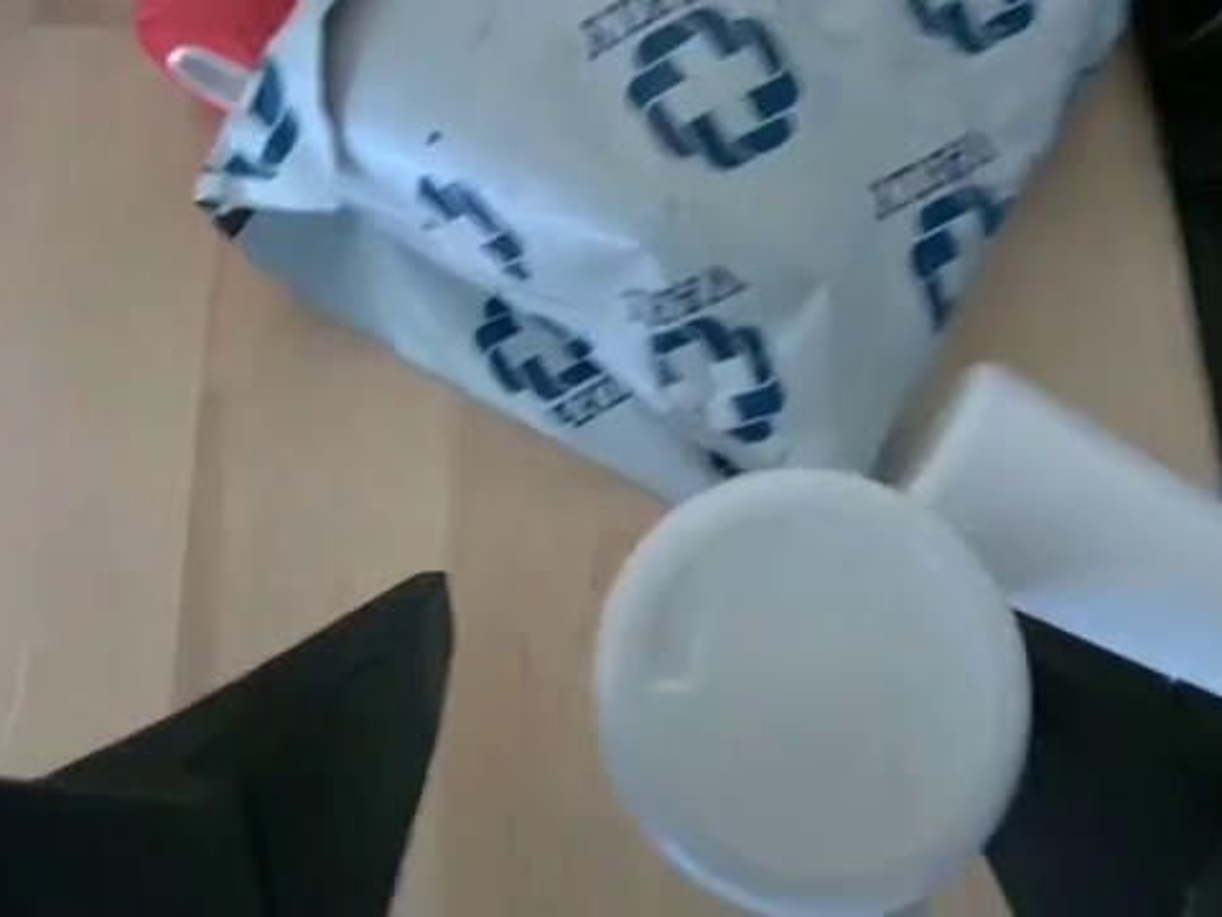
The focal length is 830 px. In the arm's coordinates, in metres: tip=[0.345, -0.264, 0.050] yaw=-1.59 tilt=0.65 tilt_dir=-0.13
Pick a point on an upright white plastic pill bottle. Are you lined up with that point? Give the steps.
Upright white plastic pill bottle: pixel (808, 686)
Spot straight below the gripper: (681, 609)
Gap right in the picture ≈ 0.004 m
Gap up in the picture ≈ -0.012 m
Picture right, in the arm's axes = (cos(yaw), sin(yaw)) = (cos(-1.59), sin(-1.59)) = (-0.019, -1.000)
Picture up, in the arm's axes = (-sin(yaw), cos(yaw)) = (1.000, -0.019)
Move = gap right × picture right + gap up × picture up = 0.004 × (-0.019, -1.000) + (-0.012) × (1.000, -0.019) = (-0.012, -0.004) m
Goal = tip + move = (0.345, -0.264) + (-0.012, -0.004) = (0.333, -0.268) m
Distance to move = √((-0.012)² + (-0.004)²) = 0.013 m
Lined up (within 0.02 m)? 0.013 < 0.02, so yes
